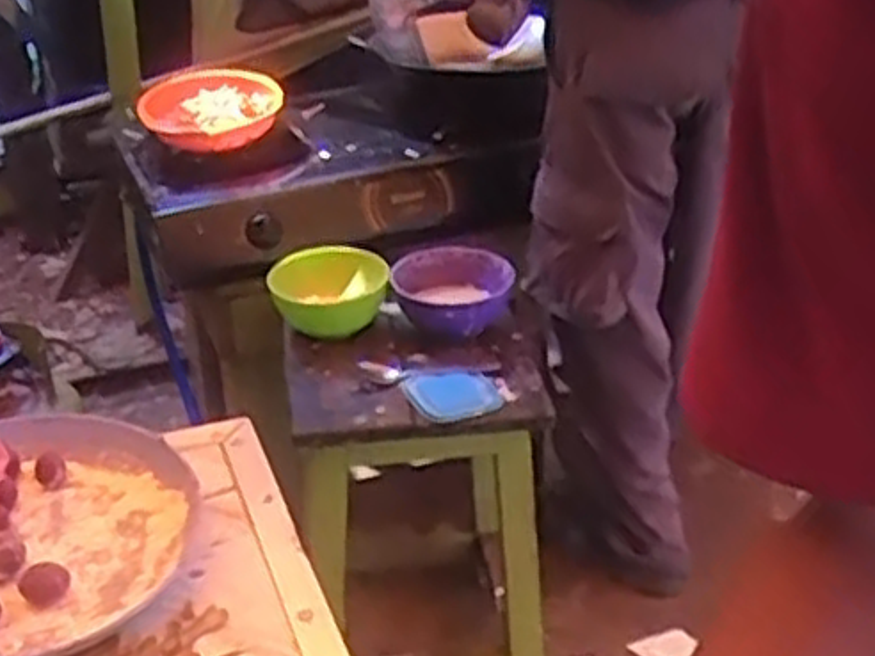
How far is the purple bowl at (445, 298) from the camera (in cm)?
148.9
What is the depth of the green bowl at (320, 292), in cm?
147.5
